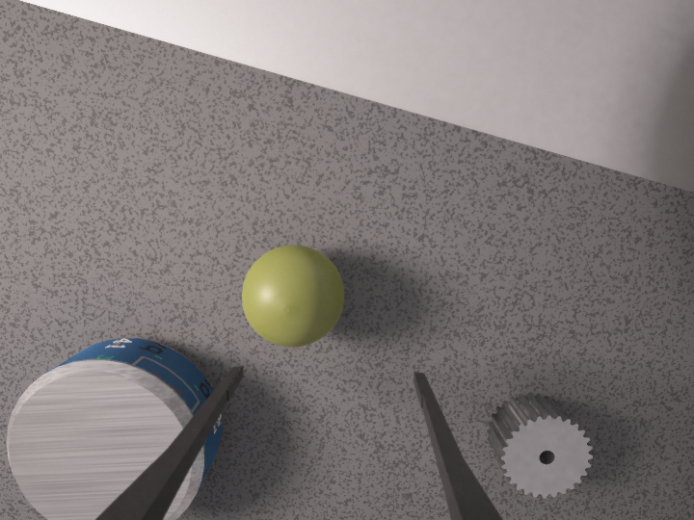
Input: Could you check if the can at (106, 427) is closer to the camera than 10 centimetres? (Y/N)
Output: N.
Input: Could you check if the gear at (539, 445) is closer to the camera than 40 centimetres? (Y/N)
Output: Y.
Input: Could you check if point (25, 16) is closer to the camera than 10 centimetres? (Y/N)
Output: N.
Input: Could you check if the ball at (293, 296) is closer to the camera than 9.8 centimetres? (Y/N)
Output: N.
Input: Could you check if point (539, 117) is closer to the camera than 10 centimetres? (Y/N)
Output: N.
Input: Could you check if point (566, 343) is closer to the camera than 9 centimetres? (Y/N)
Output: N.
